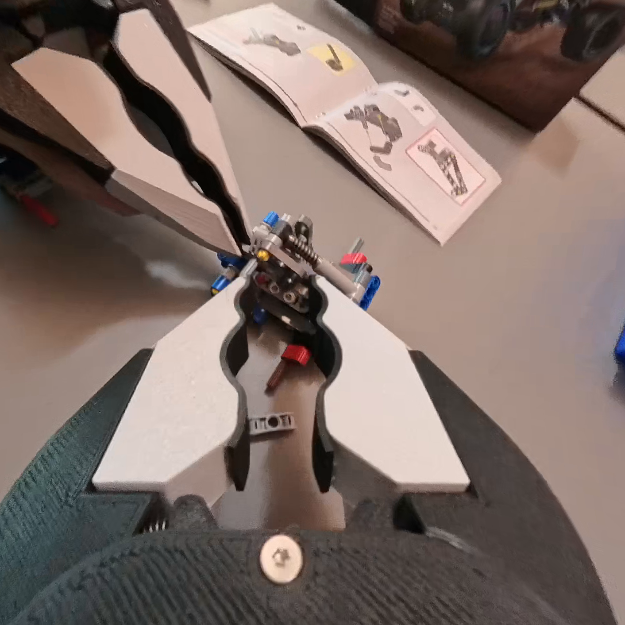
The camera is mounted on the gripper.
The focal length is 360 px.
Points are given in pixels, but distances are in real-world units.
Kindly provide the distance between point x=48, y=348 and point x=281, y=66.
Straight line: 0.262 metres.
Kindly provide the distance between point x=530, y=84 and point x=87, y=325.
Straight line: 0.390 metres.
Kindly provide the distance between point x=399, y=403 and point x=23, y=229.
Straight line: 0.207 metres.
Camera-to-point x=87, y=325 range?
About 0.165 metres.
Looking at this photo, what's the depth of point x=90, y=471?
Somewhere near 0.061 metres.
